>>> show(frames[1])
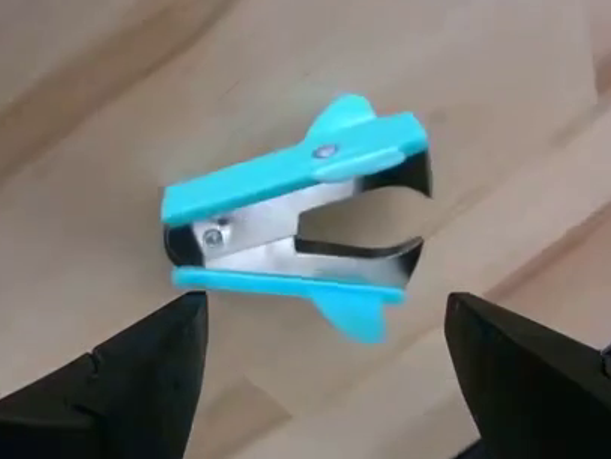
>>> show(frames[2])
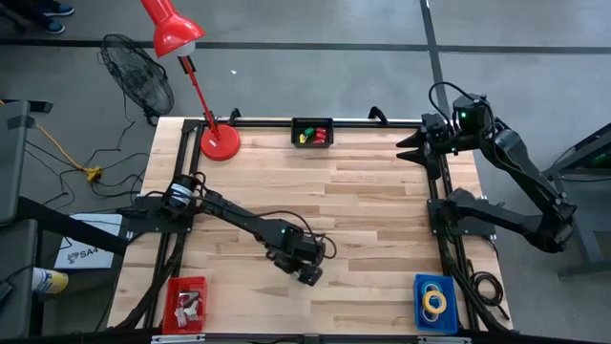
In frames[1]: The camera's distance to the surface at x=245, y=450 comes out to 16.9 cm.
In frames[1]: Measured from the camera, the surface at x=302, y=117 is 10.6 cm away.
